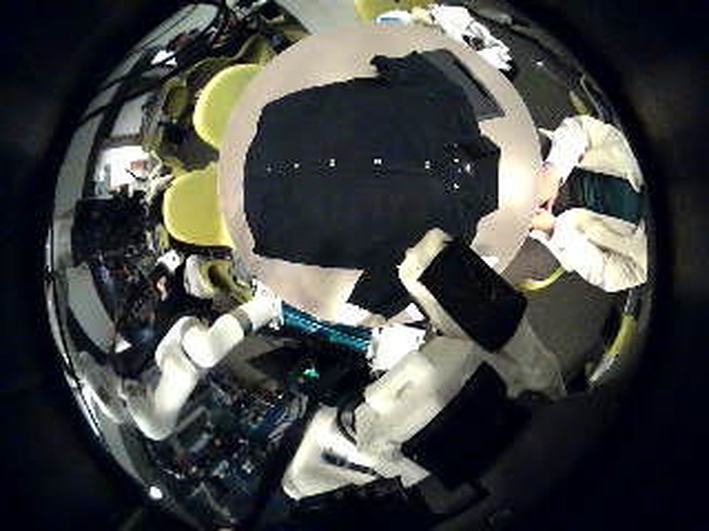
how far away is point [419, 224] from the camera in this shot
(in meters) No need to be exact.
0.29
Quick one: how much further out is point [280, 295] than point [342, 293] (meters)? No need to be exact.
0.07
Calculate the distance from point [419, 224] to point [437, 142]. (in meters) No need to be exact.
0.16
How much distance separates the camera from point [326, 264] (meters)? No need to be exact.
0.38
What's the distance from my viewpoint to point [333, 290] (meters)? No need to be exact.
0.40
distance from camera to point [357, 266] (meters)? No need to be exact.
0.35
